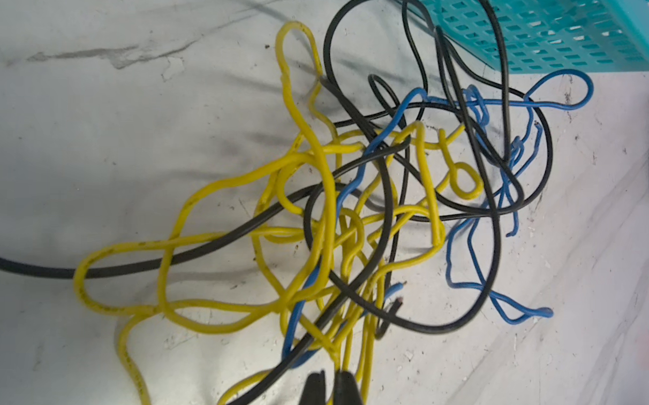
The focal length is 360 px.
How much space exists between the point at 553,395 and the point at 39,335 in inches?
14.06

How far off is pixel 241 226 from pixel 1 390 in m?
0.08

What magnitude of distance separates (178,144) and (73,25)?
49 millimetres

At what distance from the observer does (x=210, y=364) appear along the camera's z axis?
14.7 centimetres

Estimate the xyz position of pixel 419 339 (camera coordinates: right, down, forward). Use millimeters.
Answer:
(56, 75, 214)

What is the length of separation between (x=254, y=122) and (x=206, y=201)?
0.125 ft

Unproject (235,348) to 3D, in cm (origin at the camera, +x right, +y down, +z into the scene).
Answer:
(-3.7, 5.6, 15.3)

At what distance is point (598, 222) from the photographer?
372 millimetres

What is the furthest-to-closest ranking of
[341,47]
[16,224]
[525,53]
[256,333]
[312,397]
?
[525,53]
[341,47]
[256,333]
[16,224]
[312,397]

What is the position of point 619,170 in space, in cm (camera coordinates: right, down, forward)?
(34.6, -3.5, 41.4)

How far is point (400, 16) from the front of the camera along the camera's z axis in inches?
8.31

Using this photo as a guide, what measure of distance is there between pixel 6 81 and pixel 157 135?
45mm

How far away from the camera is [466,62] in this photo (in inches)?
9.74

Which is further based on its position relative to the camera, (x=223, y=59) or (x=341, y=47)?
(x=341, y=47)

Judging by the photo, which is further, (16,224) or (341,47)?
(341,47)

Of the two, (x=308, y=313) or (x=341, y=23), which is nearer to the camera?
(x=308, y=313)

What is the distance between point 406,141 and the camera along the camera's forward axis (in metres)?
0.16

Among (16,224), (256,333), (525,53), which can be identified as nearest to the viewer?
(16,224)

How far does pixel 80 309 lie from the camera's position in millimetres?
124

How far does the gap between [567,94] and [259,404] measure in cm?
36.6

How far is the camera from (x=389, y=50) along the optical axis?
205mm

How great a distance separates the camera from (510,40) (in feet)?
0.69

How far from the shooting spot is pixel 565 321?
32.2cm
